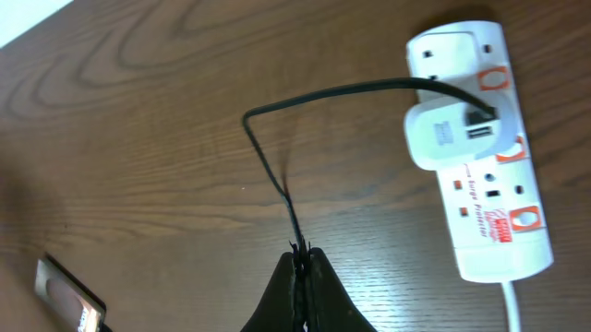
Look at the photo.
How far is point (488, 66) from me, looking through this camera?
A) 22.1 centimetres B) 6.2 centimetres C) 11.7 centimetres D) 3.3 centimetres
A)
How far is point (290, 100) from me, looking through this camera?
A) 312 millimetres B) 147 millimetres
A)
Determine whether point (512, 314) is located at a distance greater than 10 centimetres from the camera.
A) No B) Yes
B)
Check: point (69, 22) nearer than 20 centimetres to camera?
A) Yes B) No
B)
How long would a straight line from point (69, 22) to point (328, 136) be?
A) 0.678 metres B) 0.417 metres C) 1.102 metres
B)
